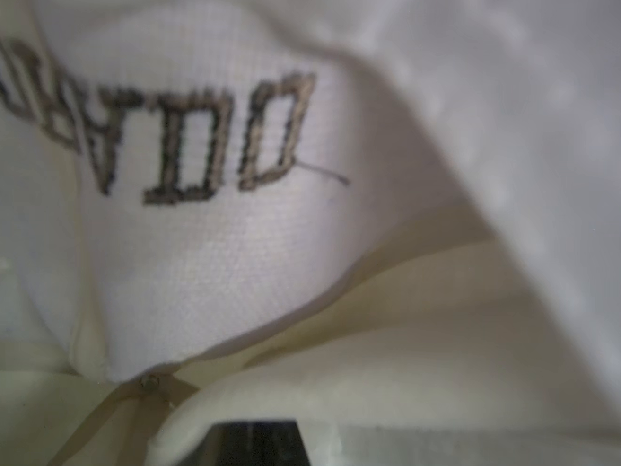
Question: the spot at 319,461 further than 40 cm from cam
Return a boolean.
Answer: false

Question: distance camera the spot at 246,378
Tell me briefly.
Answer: I'd say 7.9 cm.

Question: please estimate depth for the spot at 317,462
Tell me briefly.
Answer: Maybe 23.0 cm.

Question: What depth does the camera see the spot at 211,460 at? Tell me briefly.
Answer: Looks like 8.7 cm.

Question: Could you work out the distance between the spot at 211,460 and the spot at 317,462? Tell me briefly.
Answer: I get 17.1 cm.

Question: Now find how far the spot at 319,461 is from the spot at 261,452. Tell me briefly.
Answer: About 18.8 cm apart.

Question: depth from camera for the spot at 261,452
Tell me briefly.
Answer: Roughly 7.3 cm from the viewpoint.

